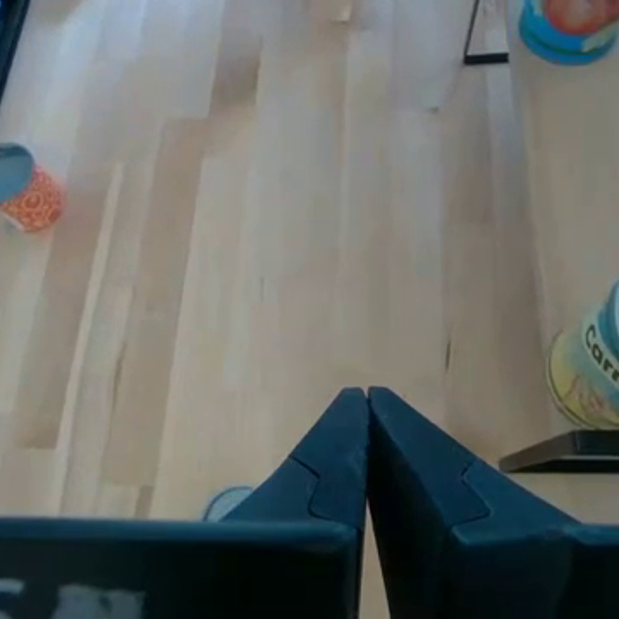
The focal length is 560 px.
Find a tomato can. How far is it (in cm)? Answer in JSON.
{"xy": [568, 26], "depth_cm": 35.0}
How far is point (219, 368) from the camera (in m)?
0.488
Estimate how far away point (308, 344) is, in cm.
48.6
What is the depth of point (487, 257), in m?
0.494
